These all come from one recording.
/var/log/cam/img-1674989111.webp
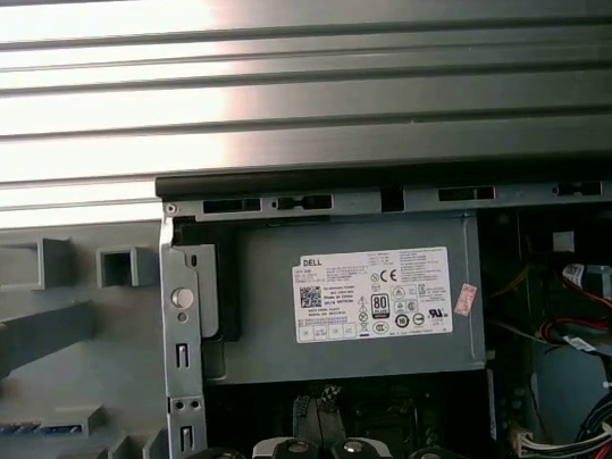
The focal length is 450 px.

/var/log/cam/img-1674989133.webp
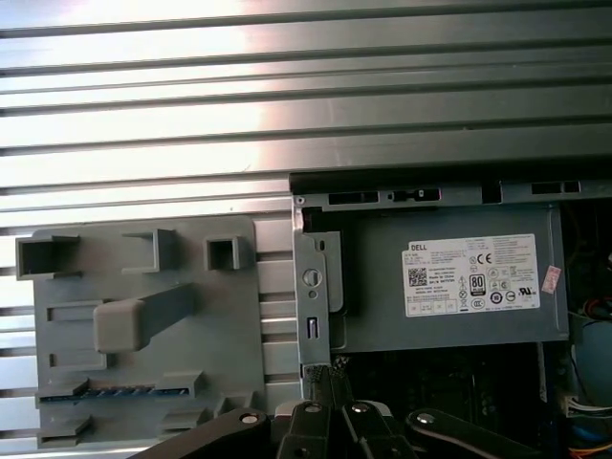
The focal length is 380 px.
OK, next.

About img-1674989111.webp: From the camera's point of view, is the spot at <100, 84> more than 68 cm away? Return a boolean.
false
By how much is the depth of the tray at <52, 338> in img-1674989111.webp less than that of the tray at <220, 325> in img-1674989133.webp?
6.6 cm
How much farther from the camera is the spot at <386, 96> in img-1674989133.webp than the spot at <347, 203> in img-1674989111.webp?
16.3 cm
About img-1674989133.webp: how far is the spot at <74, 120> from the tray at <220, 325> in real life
25.2 cm
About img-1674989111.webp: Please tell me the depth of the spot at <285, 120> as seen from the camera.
38.5 cm
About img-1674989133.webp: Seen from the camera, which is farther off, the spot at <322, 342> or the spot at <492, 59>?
the spot at <492, 59>
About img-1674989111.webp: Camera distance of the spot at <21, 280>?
35.8 cm
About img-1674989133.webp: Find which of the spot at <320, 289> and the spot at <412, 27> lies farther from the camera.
the spot at <412, 27>
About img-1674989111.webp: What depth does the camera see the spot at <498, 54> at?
39.9 cm
